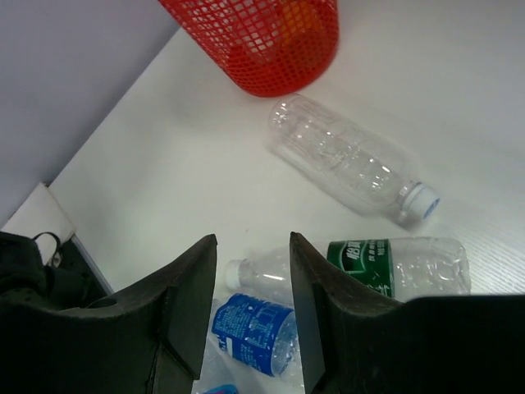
Q1. Looking at the picture, are the fingertips to the right or to the left of the green label?
A1. Left

Q2. Tell me if the gripper is on the right or left side of the larger bottle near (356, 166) as shown in the photo.
A2. Left

Q3. Moving the larger bottle toward the green label: up or down, as seen in the picture?
A3. Down

